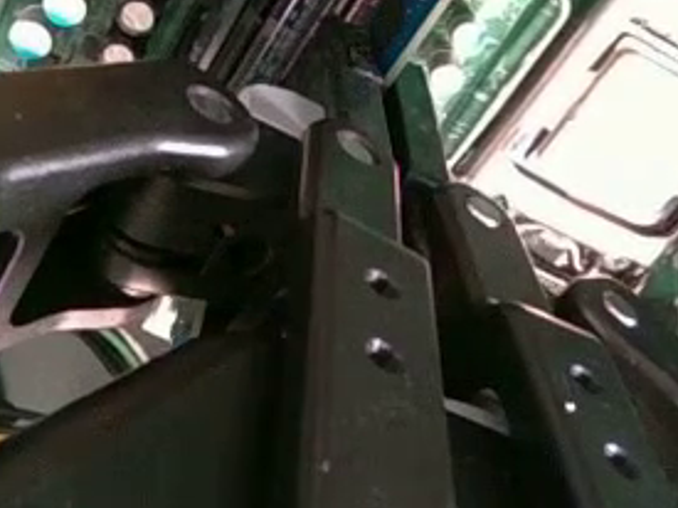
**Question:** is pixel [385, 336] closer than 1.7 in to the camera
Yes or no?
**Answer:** No.

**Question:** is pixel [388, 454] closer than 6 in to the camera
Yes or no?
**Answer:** Yes.

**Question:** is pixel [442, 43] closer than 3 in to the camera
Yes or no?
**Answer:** No.

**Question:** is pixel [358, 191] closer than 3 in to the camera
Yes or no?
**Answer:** No.

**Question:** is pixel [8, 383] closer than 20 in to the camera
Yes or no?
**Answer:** Yes.

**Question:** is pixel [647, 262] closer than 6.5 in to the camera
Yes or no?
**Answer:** No.

